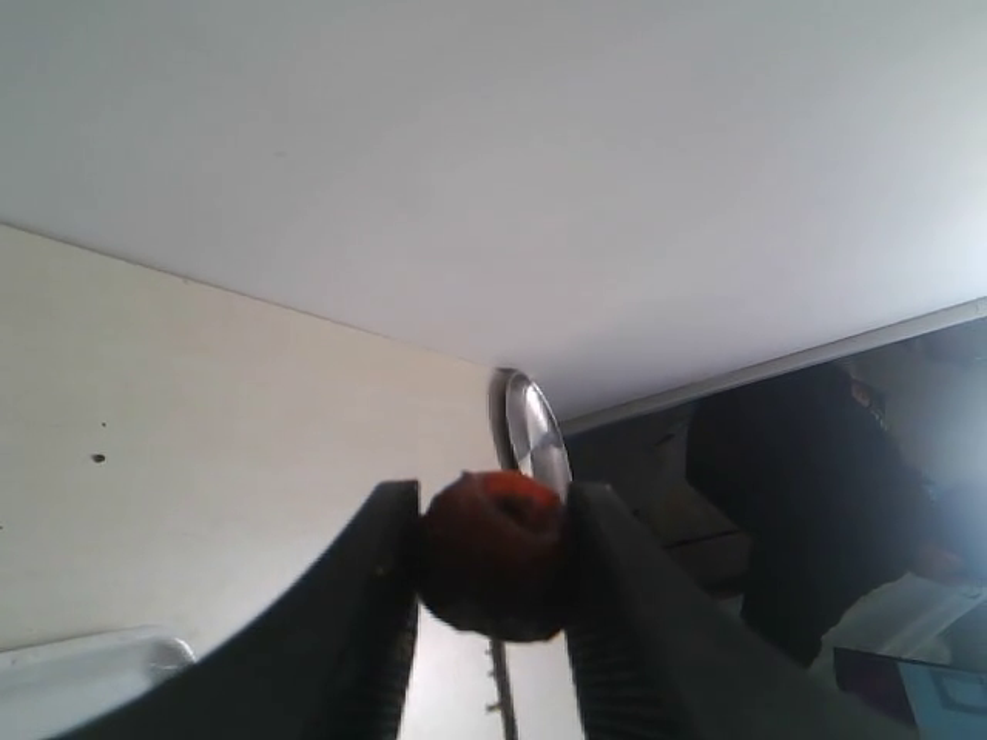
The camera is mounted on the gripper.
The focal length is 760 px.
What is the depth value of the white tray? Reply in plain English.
Its depth is about 30.6 cm.
